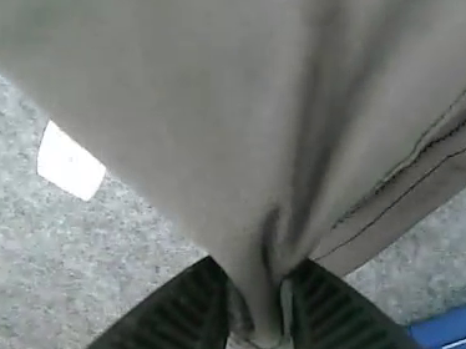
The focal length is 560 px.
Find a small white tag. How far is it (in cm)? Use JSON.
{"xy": [64, 163], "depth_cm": 18.1}
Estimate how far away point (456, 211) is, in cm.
18.3
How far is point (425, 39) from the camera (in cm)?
14.2
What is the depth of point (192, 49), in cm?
15.4
